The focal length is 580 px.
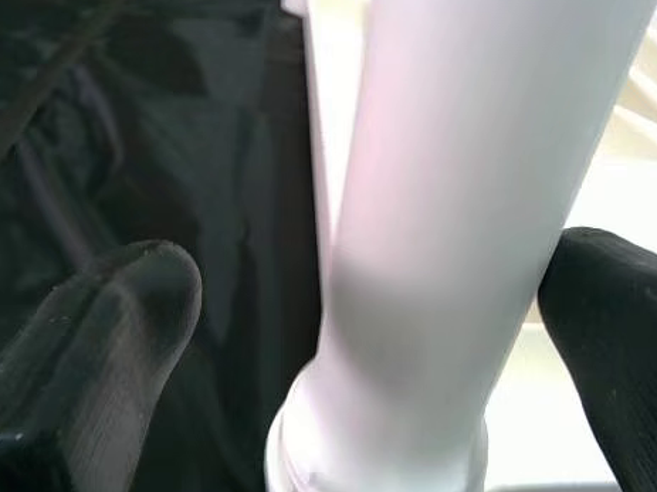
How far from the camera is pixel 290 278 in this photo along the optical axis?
0.222 meters

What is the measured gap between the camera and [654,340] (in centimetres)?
6.9

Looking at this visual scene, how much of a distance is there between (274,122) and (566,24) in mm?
262

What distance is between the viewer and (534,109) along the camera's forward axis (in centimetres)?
7.2

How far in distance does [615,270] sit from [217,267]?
16.6 centimetres

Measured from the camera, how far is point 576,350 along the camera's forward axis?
0.287 ft

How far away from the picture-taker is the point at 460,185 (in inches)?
3.05

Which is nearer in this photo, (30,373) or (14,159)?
(30,373)

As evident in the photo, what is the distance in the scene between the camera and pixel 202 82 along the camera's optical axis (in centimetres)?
35.3

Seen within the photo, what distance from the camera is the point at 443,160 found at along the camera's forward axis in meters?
0.077

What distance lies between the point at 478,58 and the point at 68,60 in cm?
36.5

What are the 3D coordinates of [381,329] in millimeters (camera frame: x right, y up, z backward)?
(8, -14, -95)

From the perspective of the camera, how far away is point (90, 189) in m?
0.256

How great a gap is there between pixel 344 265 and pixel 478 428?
0.169 ft

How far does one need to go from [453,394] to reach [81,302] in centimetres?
6.3

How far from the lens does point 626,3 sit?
0.220ft

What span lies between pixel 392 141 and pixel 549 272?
0.035 metres

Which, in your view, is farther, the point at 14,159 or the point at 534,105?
the point at 14,159

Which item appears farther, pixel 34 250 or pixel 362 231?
pixel 34 250

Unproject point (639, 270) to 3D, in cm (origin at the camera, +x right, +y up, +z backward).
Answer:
(4.1, -0.3, -7.6)

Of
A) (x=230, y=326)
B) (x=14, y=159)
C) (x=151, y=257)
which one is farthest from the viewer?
(x=14, y=159)

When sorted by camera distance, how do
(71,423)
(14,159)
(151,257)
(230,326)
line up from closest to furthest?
1. (71,423)
2. (151,257)
3. (230,326)
4. (14,159)

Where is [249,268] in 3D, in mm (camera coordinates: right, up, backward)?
(-31, -9, -224)
